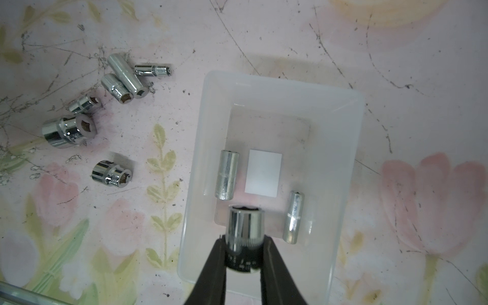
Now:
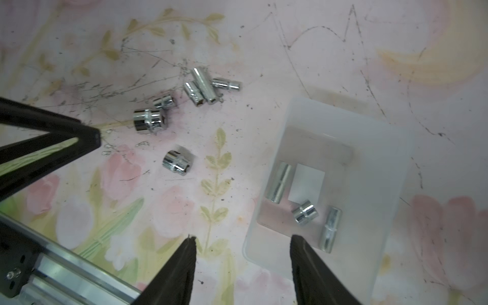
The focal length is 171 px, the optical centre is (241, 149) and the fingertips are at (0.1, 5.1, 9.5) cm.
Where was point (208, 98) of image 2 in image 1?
[133, 91]
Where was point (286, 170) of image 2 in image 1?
[231, 161]
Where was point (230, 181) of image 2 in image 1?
[179, 183]
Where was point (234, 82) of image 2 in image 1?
[161, 66]
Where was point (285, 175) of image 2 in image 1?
[230, 167]
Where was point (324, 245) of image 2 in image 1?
[289, 235]
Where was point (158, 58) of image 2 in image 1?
[69, 51]
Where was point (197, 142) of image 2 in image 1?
[133, 145]
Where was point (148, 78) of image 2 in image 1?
[63, 78]
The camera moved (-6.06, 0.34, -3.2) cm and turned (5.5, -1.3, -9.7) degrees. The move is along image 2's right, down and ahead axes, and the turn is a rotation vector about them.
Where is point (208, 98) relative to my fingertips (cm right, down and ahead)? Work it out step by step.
In image 1: (133, 91)
Lens distortion: small
Corrected for the turn = (133, 91) rotated by (-5.5, 1.3, 9.7) degrees = (151, 93)
Parallax in x = 151 - 208 = -57 px
Pixels from centre = 151 - 241 = -90 px
Depth = (focal length * move right - pixels from centre * move ahead) / parallax = (171 * (-6.06) - (-90) * (-3.2)) / (-57) = (-1036.26 - 288) / (-57) = -1324.26 / (-57) = 23.2 cm
Right of the camera ~ -4.4 cm
Down from the camera ~ -6.4 cm
Offset = (right, down, depth) - fingertips = (-4.4, -6.4, 23.2) - (0.1, 5.1, 9.5) = (-4.5, -11.5, 13.7) cm
Between the fingers? no
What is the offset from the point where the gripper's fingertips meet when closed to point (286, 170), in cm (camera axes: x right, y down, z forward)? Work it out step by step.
In image 1: (231, 161)
Lens distortion: small
Corrected for the turn = (231, 161) rotated by (-5.5, 1.3, 9.7) degrees = (231, 176)
Parallax in x = 231 - 286 = -55 px
Pixels from centre = 231 - 241 = -10 px
Depth = (focal length * move right - pixels from centre * move ahead) / parallax = (171 * (-6.06) - (-10) * (-3.2)) / (-55) = (-1036.26 - 32) / (-55) = -1068.26 / (-55) = 19.4 cm
Right of the camera = (x - centre x) * depth / focal length = (286 - 241) * 19.4 / 171 = 5.1 cm
Down from the camera = (y - centre y) * depth / focal length = (170 - 149) * 19.4 / 171 = 2.4 cm
Offset = (right, down, depth) - fingertips = (5.1, 2.4, 19.4) - (0.1, 5.1, 9.5) = (5.0, -2.7, 9.9) cm
Between the fingers? no
